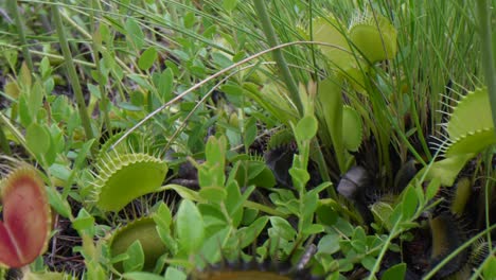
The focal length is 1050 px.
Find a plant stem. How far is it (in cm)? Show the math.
Location: (72, 74)
Endpoints: (53, 4), (90, 138)
Span in the image = √((90 - 53)² + (138 - 4)²) = 139 px
Actual span ≈ 5.4 cm
Distance = focal length · actual span / span in the image = 1050 · 5.4 / 139 = 40.8 cm
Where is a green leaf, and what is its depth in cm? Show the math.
Location: (333, 116)
Endpoints: (329, 77), (341, 171)
Span in the image = √((341 - 329)² + (171 - 77)²) = 95 px
Actual span ≈ 3.2 cm
Distance = focal length · actual span / span in the image = 1050 · 3.2 / 95 = 35.4 cm
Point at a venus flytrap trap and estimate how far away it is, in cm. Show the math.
Location: (126, 179)
Endpoints: (92, 194), (163, 161)
Span in the image = √((163 - 92)² + (194 - 161)²) = 78 px
Actual span ≈ 2.6 cm
Distance = focal length · actual span / span in the image = 1050 · 2.6 / 78 = 35.0 cm
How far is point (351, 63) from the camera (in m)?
0.37
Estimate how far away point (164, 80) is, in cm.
38.9
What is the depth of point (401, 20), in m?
0.38
